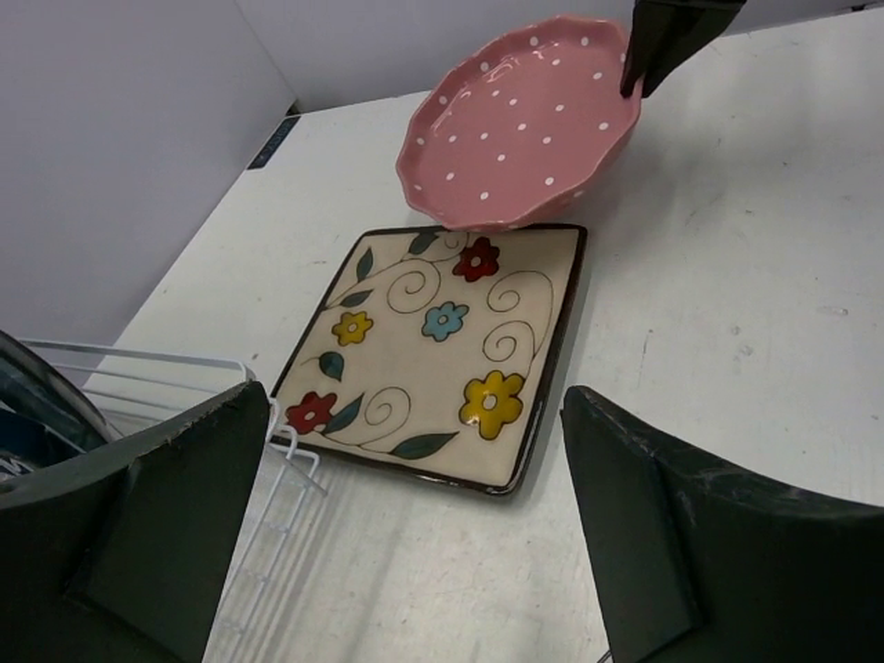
Vertical direction in the photo, the patterned square plate located at 419,372 to the pink plate located at 507,141: up.
With respect to the pink plate located at 507,141, the fingertips show up on the left side of the frame.
